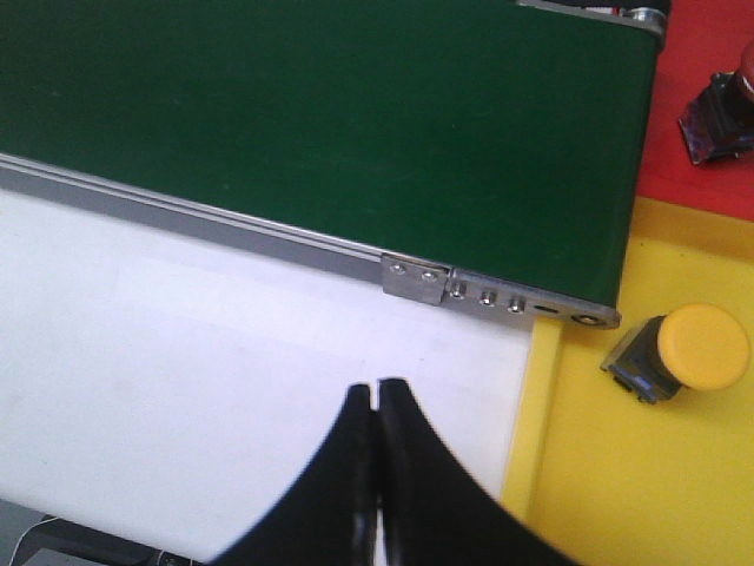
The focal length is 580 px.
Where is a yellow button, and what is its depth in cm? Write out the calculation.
Pixel: (702, 342)
Endpoints: (674, 375), (733, 317)
Size in the image = sqrt((733 - 674)^2 + (375 - 317)^2) = 83 px
True size: about 3.7 cm
Distance = focal length * true size / size in the image = 580 * 3.7 / 83 = 25.9 cm
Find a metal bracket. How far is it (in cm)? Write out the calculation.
Pixel: (415, 280)
Endpoints: (382, 272), (444, 286)
Size in the image = sqrt((444 - 382)^2 + (286 - 272)^2) = 64 px
True size: about 3.2 cm
Distance = focal length * true size / size in the image = 580 * 3.2 / 64 = 29.0 cm
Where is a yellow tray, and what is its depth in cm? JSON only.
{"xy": [621, 480], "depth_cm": 30.6}
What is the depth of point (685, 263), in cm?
34.0
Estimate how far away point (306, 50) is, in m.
0.31
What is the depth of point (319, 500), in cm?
7.4
